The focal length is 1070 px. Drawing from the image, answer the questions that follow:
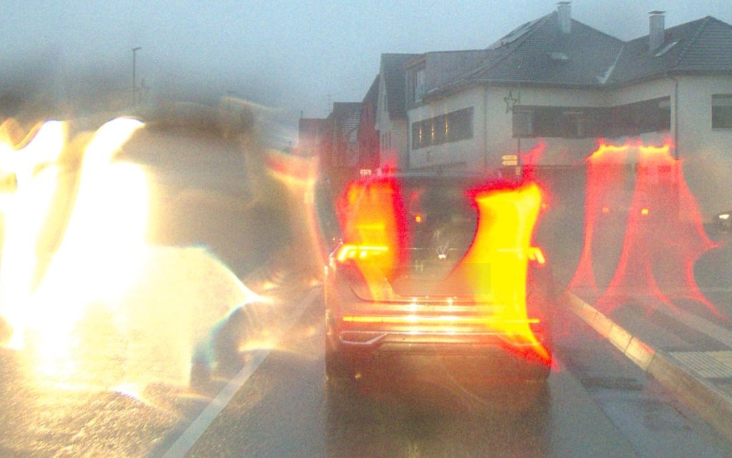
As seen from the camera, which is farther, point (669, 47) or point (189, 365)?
point (669, 47)

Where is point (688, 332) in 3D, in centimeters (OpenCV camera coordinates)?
(299, 91, 981)

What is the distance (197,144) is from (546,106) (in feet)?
151

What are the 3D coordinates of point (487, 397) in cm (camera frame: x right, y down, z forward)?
(88, 116, 772)

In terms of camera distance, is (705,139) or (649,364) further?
(705,139)

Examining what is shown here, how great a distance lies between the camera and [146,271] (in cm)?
1793

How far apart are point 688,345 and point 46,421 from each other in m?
5.17

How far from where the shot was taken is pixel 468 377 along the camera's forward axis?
784cm

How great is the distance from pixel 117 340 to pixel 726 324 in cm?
587

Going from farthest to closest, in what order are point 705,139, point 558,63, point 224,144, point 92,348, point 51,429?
point 558,63
point 705,139
point 224,144
point 92,348
point 51,429

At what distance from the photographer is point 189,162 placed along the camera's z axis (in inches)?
624

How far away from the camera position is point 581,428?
6799mm

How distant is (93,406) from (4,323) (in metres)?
4.32

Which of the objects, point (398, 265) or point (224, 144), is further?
point (224, 144)

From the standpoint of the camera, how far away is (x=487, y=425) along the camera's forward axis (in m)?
7.17

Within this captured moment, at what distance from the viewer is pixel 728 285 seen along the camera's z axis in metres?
14.3

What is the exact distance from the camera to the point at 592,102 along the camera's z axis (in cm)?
6069

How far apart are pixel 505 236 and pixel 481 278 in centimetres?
35

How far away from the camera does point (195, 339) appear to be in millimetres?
10625

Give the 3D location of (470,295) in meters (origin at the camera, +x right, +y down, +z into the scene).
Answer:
(0.75, 0.45, 7.72)

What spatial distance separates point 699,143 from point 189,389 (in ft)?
160

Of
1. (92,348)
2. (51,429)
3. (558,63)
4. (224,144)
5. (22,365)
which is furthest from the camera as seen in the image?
(558,63)

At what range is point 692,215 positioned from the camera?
53096 millimetres
